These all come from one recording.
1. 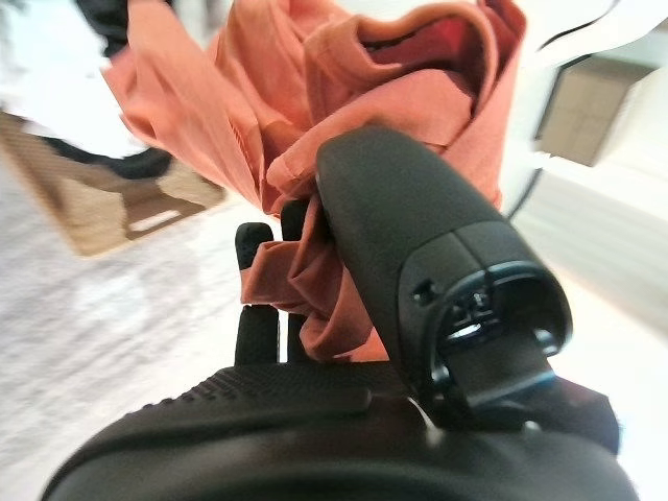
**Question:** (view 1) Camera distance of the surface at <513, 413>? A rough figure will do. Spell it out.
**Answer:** five centimetres

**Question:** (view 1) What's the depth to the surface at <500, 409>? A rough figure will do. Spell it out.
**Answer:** five centimetres

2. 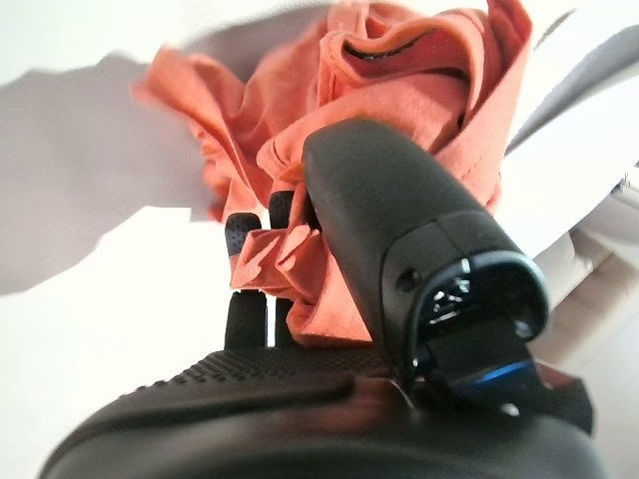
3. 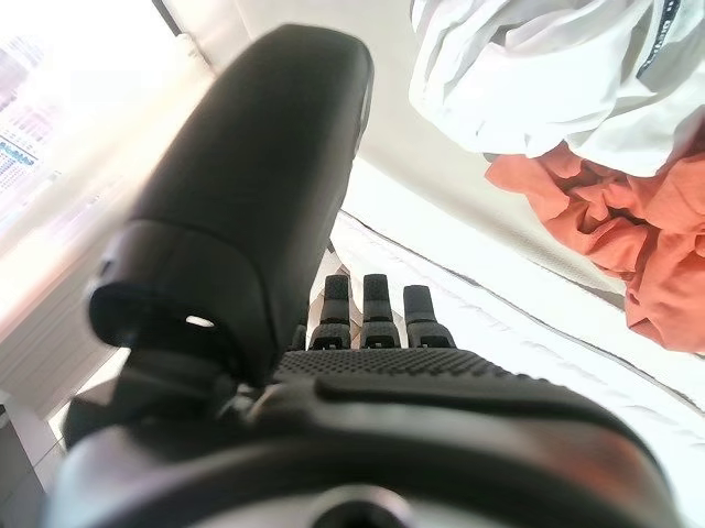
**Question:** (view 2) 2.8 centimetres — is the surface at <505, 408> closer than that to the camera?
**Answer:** no

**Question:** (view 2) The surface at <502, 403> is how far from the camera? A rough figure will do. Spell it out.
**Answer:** five centimetres

